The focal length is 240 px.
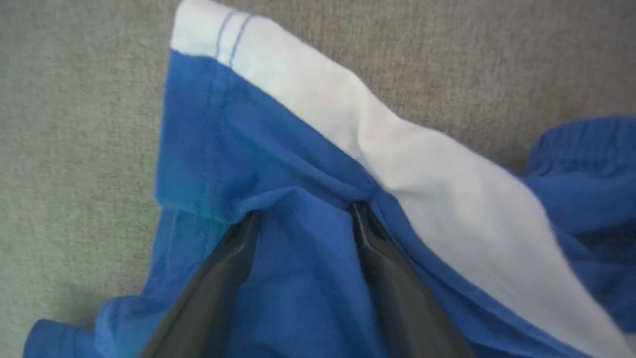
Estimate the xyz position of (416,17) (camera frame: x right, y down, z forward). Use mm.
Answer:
(35, -55, 85)

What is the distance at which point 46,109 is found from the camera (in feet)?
0.336

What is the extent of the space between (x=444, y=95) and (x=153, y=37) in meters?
0.112

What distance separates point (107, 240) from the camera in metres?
0.108

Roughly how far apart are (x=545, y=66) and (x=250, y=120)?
0.112 metres

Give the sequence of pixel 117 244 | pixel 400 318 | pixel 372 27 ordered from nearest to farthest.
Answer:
1. pixel 400 318
2. pixel 372 27
3. pixel 117 244

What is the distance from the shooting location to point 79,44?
9.6 centimetres

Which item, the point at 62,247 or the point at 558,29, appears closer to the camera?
the point at 558,29

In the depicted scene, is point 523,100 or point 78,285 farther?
point 78,285

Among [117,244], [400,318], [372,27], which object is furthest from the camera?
[117,244]

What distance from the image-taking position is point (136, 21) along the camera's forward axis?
0.300ft

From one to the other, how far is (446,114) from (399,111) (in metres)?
0.018

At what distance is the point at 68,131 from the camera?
0.336ft

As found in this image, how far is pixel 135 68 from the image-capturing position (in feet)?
0.310

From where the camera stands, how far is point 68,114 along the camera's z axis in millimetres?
101

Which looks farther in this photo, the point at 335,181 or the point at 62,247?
the point at 62,247

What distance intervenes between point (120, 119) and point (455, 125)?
5.20 inches

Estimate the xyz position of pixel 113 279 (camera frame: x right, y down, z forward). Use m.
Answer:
(-0.095, 0.051, 0.112)

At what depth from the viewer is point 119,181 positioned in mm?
103

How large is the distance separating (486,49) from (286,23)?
7.3 centimetres

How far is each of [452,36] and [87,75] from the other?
0.144 m

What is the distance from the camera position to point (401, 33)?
86mm

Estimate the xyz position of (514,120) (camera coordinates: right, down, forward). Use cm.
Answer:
(7.5, -2.0, 9.1)
